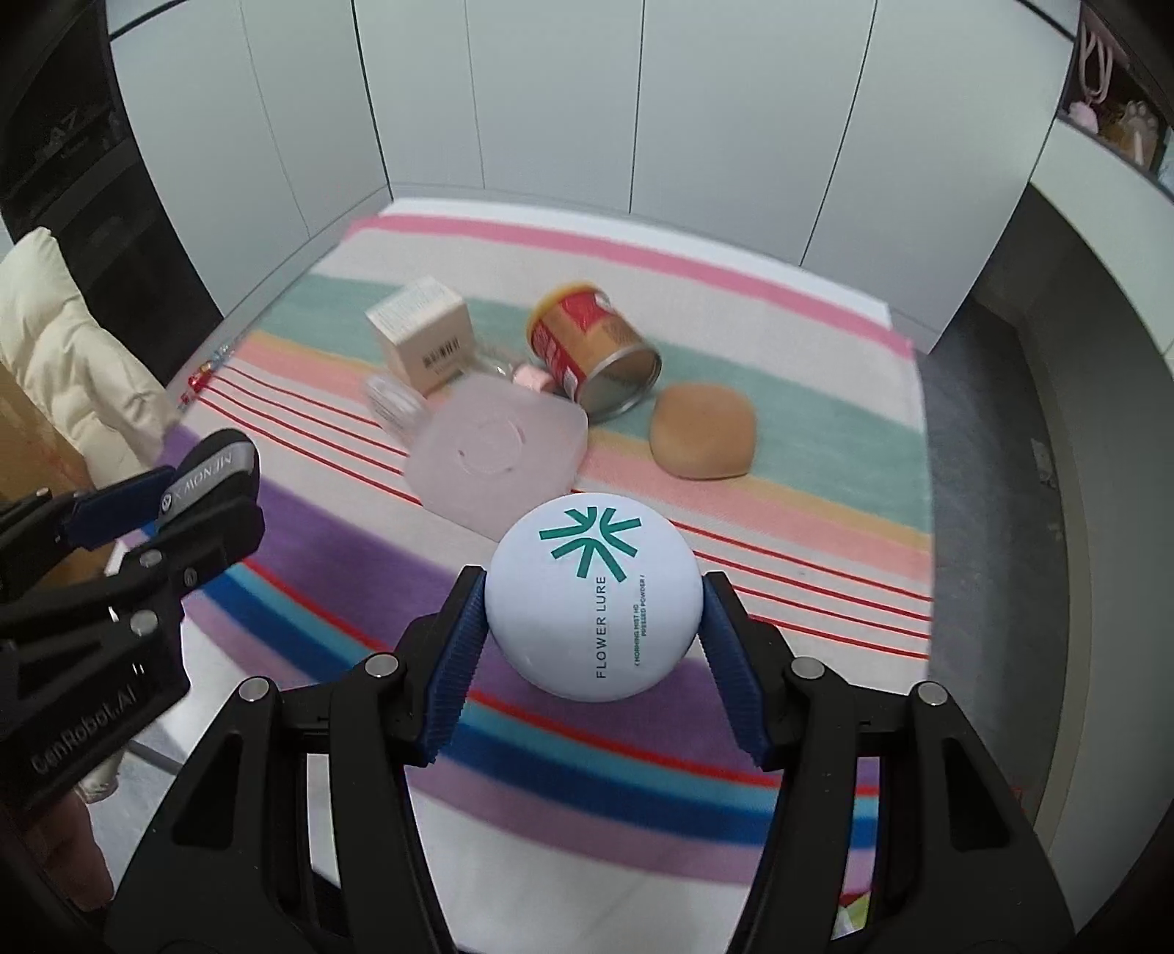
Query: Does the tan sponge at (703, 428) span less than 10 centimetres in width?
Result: yep
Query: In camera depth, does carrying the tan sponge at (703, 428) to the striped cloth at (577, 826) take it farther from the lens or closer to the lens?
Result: closer
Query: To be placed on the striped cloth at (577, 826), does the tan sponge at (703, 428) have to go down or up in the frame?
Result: down
